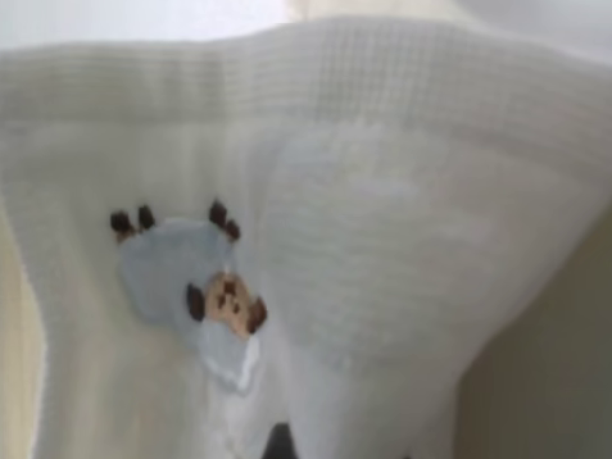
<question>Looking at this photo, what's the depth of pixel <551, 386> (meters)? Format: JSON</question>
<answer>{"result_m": 0.129}</answer>
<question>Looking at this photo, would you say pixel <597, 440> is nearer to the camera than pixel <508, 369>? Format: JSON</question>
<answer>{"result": true}</answer>
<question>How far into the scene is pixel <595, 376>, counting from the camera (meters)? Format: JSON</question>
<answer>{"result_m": 0.122}</answer>
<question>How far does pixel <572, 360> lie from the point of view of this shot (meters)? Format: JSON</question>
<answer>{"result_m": 0.125}</answer>
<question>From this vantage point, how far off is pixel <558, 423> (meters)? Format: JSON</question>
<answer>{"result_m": 0.128}</answer>
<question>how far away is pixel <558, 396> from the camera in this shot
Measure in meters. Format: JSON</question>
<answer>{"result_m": 0.128}</answer>
